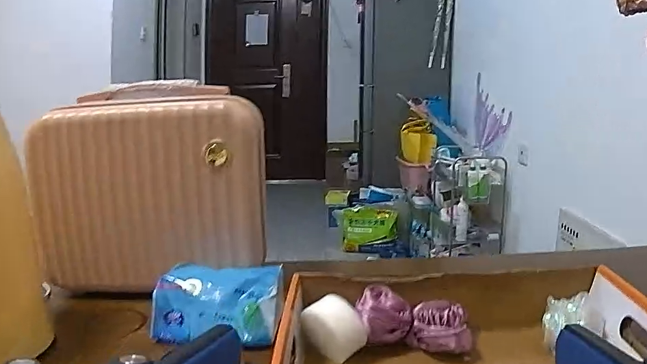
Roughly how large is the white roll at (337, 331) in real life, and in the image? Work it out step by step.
Actual size ≈ 5.8 cm
Edge pixels: (314, 302), (354, 353)
Size in pixels = √((354 − 314)² + (353 − 302)²) = 65 px
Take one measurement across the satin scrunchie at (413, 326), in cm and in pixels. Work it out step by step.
Actual size ≈ 10.5 cm
Edge pixels: (359, 312), (467, 326)
Size in pixels = √((467 − 359)² + (326 − 312)²) = 109 px
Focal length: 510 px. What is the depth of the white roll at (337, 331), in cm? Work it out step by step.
Distance = focal length × actual size / size in pixels = 510 × 5.8 / 65 = 45.5 cm
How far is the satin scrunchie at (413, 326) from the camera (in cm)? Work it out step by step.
Distance = focal length × actual size / size in pixels = 510 × 10.5 / 109 = 49.1 cm
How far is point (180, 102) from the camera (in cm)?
53.1
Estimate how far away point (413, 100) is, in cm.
305.9
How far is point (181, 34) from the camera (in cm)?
378.9
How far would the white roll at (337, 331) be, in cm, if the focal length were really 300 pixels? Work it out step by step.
Distance = focal length × actual size / size in pixels = 300 × 5.8 / 65 = 26.8 cm
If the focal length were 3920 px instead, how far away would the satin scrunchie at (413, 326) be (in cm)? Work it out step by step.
Distance = focal length × actual size / size in pixels = 3920 × 10.5 / 109 = 377.6 cm
